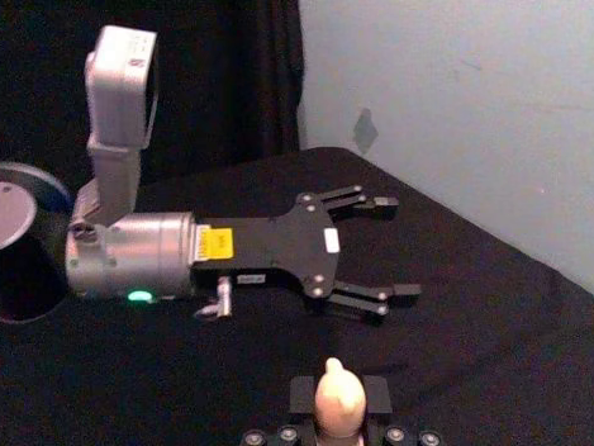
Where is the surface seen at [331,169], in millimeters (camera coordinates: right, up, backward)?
(53, 83, -768)

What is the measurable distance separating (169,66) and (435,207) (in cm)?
52.1

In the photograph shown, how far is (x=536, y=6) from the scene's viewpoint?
0.459 m

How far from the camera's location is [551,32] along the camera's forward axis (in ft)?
1.479

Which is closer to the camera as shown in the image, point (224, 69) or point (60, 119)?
point (60, 119)

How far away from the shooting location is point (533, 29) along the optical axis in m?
0.468

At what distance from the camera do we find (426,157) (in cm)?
66.3

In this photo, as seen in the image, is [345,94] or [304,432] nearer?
[304,432]

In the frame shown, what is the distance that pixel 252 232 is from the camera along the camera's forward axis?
0.336 meters

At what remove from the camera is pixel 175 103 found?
898 millimetres

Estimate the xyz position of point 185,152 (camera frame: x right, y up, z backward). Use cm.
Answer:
(-20.7, 13.1, -94.2)

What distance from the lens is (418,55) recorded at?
2.048ft

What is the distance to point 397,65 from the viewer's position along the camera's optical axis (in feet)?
2.194

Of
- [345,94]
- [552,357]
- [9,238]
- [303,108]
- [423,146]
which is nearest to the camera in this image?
[9,238]

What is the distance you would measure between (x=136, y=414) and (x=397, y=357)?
21.2 cm

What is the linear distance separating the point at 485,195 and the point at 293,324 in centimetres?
28.5

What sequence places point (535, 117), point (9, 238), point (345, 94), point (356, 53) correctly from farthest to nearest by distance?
point (345, 94) > point (356, 53) > point (535, 117) > point (9, 238)

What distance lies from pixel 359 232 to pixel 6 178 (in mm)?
379

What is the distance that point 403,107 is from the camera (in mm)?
677

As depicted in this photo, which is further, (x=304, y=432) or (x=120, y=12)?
(x=120, y=12)

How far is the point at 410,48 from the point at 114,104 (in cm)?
50.5

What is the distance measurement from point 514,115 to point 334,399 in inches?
18.09

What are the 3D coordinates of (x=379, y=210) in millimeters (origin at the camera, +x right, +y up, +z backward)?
(61, 9, -366)
